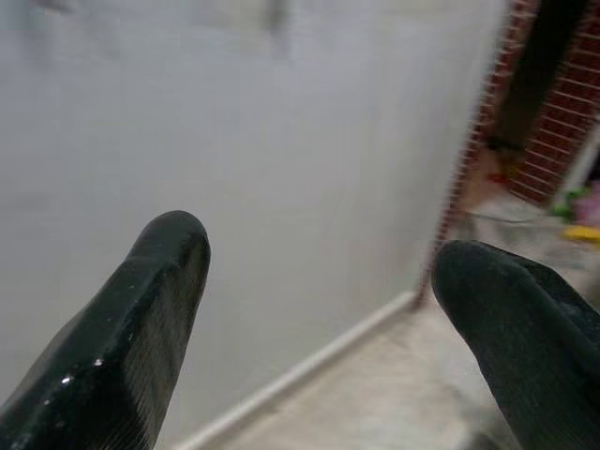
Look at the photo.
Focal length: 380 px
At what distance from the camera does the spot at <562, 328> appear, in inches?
Looking through the camera, the spot at <562, 328> is about 2.5 in away.

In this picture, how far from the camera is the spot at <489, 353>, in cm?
The spot at <489, 353> lies at roughly 8.2 cm from the camera.

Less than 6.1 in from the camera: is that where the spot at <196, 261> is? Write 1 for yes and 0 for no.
1

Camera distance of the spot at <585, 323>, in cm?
The spot at <585, 323> is at a depth of 6.3 cm.

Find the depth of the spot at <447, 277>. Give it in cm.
In camera coordinates, the spot at <447, 277> has a depth of 9.8 cm.

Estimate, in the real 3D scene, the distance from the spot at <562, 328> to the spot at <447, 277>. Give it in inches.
The real-world distance between the spot at <562, 328> and the spot at <447, 277> is approximately 1.4 in.

